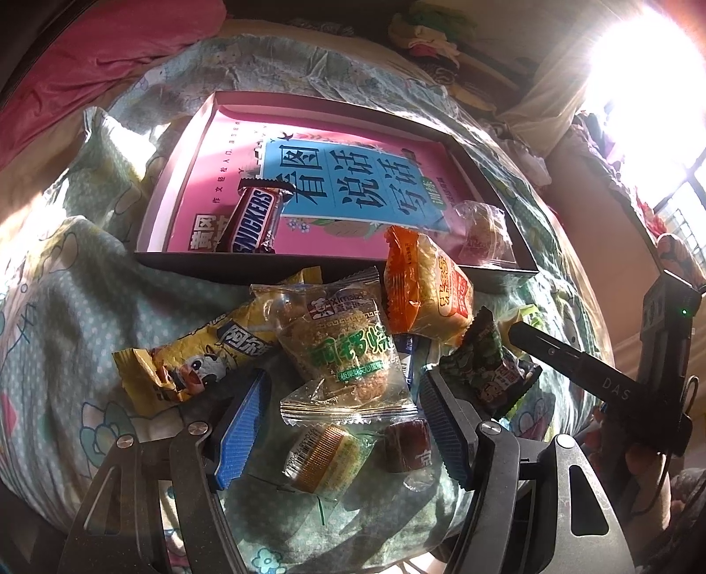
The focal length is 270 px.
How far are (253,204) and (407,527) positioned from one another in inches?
8.76

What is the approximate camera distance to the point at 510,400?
0.520 ft

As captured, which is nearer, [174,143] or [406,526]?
[406,526]

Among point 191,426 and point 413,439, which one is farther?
point 413,439

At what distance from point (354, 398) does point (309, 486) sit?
4.8 centimetres

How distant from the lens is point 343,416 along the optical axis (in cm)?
10.1

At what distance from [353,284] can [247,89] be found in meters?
0.341

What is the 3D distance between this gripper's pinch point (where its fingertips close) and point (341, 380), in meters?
0.029

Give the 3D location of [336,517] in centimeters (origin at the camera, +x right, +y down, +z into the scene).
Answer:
(-0.6, 11.5, 11.3)

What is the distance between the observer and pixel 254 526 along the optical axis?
98 mm

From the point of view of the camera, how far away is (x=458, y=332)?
6.51 inches

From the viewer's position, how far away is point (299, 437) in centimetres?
11.1

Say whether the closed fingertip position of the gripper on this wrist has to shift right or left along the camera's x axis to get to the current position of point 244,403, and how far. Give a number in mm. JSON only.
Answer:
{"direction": "left", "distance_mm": 35}

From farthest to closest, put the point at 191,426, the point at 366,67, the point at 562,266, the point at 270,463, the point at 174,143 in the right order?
the point at 366,67
the point at 562,266
the point at 174,143
the point at 270,463
the point at 191,426

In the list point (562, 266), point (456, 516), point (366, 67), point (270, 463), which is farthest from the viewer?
point (366, 67)

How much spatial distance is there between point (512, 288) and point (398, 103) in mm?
421

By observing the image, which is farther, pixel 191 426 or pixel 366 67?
pixel 366 67

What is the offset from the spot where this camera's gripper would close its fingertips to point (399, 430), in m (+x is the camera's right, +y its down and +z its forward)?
(0.028, 0.033, 0.001)

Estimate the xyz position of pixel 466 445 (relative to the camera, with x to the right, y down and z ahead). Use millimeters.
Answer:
(35, 43, 68)

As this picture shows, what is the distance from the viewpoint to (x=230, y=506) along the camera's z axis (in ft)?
0.320

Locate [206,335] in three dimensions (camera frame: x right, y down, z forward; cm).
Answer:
(-6.2, 1.5, 10.8)

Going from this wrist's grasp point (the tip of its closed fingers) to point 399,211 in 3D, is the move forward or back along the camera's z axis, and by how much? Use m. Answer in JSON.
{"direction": "forward", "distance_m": 0.089}

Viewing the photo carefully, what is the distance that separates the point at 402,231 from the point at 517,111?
1.868 meters

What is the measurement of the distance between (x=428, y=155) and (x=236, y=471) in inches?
13.91

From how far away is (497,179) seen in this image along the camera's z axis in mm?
323

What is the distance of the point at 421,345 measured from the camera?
173mm

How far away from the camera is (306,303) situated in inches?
4.55
